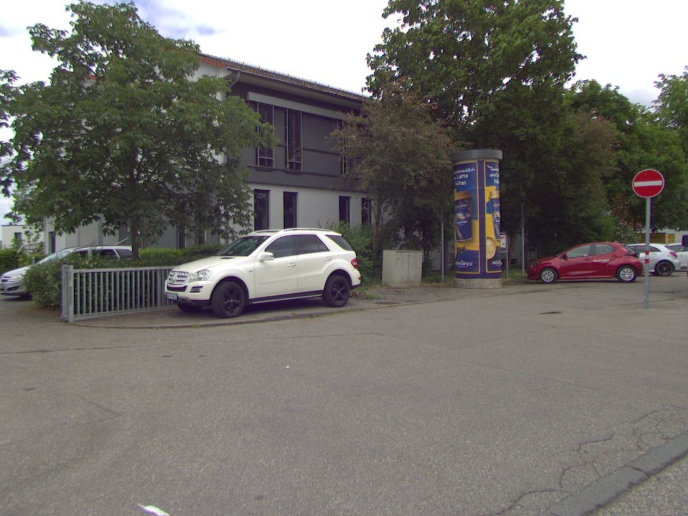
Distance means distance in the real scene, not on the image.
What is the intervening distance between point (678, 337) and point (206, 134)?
10.0 m

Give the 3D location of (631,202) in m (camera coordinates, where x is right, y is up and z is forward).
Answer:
(18.47, 3.46, 36.80)

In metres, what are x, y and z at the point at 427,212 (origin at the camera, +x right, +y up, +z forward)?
(3.12, 1.70, 20.84)

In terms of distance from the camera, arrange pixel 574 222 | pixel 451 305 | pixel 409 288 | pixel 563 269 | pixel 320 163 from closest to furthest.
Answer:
pixel 451 305 → pixel 409 288 → pixel 563 269 → pixel 320 163 → pixel 574 222

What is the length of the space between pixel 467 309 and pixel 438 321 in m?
1.98

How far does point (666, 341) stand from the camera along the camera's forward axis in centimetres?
827

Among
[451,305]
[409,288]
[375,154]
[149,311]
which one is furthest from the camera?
[375,154]

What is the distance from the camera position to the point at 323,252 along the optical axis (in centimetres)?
1234

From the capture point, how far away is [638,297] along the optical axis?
14492mm

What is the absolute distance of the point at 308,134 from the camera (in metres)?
22.3

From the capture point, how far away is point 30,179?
35.9 ft

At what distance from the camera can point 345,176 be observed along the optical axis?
2397cm

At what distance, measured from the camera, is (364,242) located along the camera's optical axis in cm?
1737

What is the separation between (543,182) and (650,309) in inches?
589

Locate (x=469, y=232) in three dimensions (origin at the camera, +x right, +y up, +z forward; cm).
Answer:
(382, 76, 1712)

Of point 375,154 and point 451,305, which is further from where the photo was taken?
point 375,154

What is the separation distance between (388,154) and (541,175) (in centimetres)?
983

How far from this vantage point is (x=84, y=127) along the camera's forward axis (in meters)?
11.8

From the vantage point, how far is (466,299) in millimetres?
14025

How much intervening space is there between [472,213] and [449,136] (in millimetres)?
2400

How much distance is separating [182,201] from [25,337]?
5.62m
